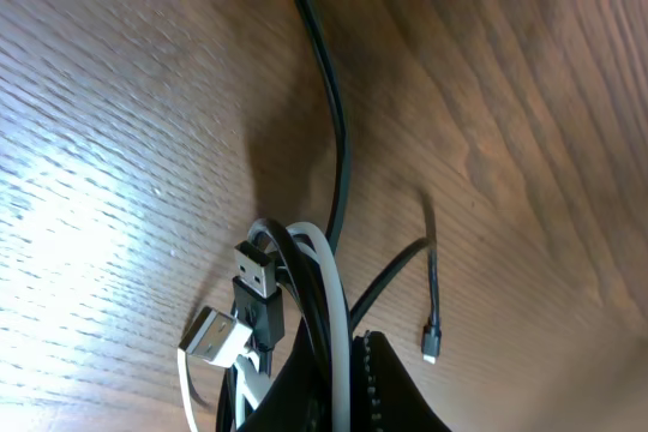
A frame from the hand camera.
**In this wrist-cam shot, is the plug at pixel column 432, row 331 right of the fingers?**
Yes

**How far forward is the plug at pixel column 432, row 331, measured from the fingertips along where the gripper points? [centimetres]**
10.5 cm ahead.

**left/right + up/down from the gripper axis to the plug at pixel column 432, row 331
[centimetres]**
Shift 5.1 cm right and 8.9 cm down.

